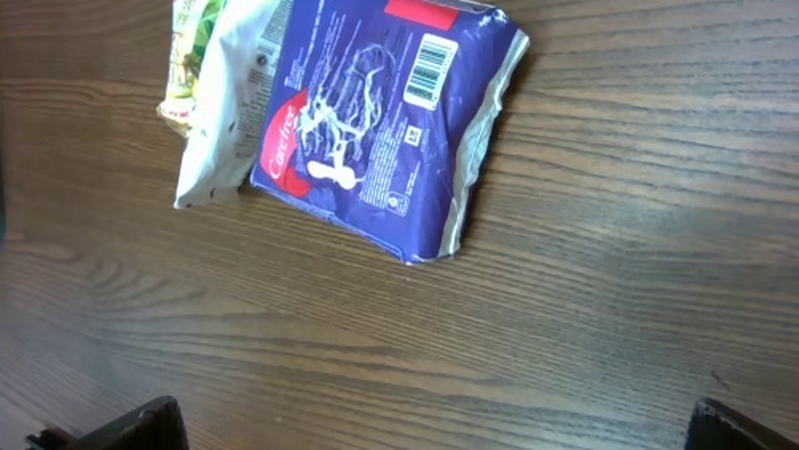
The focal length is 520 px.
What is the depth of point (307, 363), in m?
0.370
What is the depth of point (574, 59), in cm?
26.7
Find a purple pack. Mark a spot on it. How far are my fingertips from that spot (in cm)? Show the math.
Where the fingertips would meet: pixel (431, 426), depth ≈ 9.5 cm
Purple pack: pixel (399, 55), depth ≈ 24.8 cm
Ahead = object depth − fingertip depth = 24.8 − 9.5 = 15.3 cm
Right of the fingertips ≈ -1.6 cm
Down from the fingertips ≈ -12.2 cm
Straight-line distance = √(ahead² + right² + down²) = √(15.3² + (-1.6)² + (-12.2)²) = 19.6 cm
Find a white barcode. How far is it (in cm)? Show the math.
Location: (439, 48)
Opposite edges: (419, 104), (441, 38)
Size in the image = √((441 − 419)² + (104 − 38)²) = 70 px
Actual size ≈ 3.2 cm
Distance = focal length × actual size / size in the image = 520 × 3.2 / 70 = 23.8 cm
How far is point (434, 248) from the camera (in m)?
0.262
